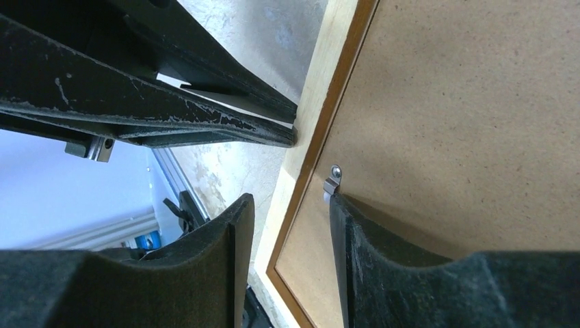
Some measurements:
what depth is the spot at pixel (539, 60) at The camera is 7.5cm from the spot at pixel (539, 60).
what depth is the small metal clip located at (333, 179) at The camera is 15.1cm from the small metal clip located at (333, 179).
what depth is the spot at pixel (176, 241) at The camera is 8.7cm from the spot at pixel (176, 241).
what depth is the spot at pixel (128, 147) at The camera is 54.9cm from the spot at pixel (128, 147).
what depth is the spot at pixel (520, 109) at The camera is 8.1cm from the spot at pixel (520, 109).
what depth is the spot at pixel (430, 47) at The camera is 9.6cm from the spot at pixel (430, 47).
